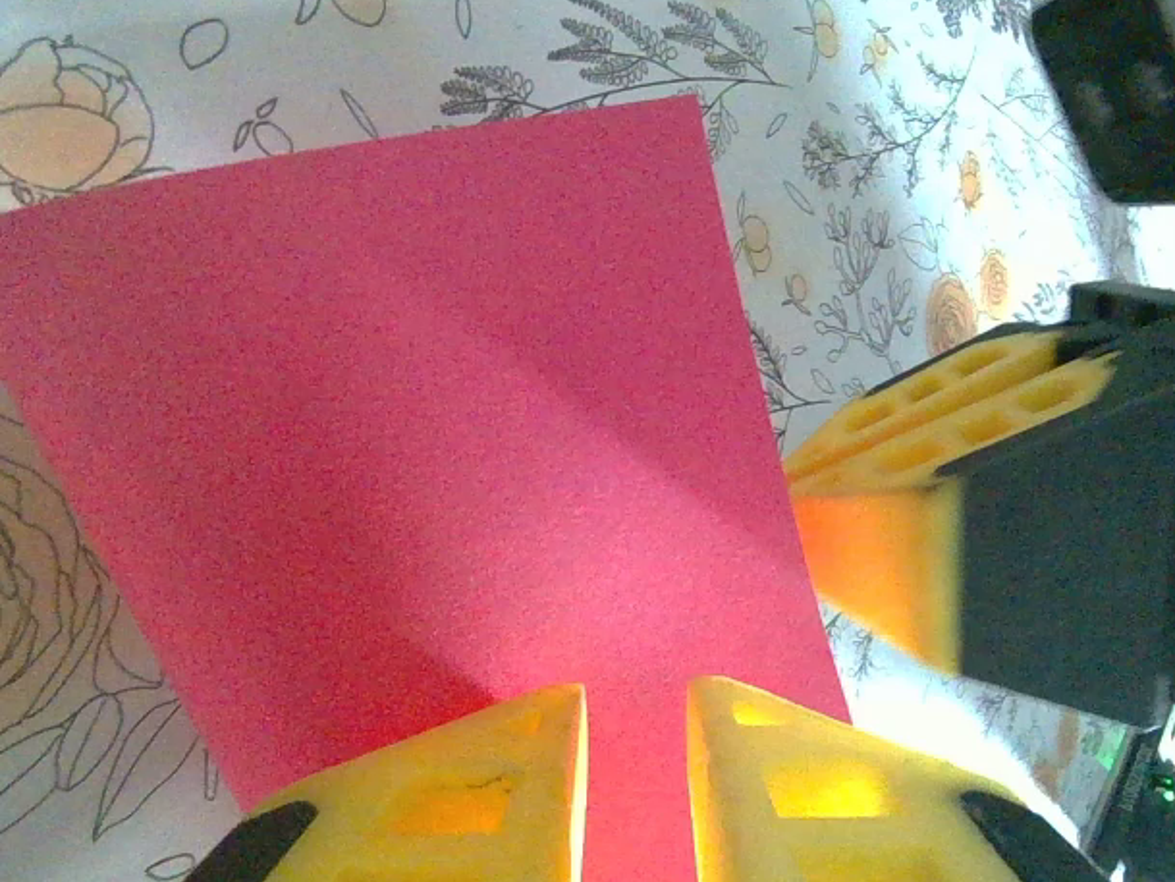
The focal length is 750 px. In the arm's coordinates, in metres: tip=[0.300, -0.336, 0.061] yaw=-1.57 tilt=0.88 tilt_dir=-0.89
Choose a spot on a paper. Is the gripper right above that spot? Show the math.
Paper: at (396, 475)
Where the gripper would land: (458, 662)
Error right in the picture ~ -0.023 m
Error up in the picture ~ 0.031 m
Picture right, in the arm's axes = (cos(yaw), sin(yaw)) = (cos(-1.57), sin(-1.57)) = (0.001, -1.000)
Picture up, in the arm's axes = (-sin(yaw), cos(yaw)) = (1.000, 0.001)
Move = error right * picture right + error up * picture up = -0.023 * (0.001, -1.000) + 0.031 * (1.000, 0.001) = (0.031, 0.023) m
Target = tip + move = (0.300, -0.336) + (0.031, 0.023) = (0.331, -0.313) m
Length of the move = sqrt(0.031**2 + 0.023**2) = 0.039 m
Lined up (within 0.02 m)? 0.039 >= 0.02, so no
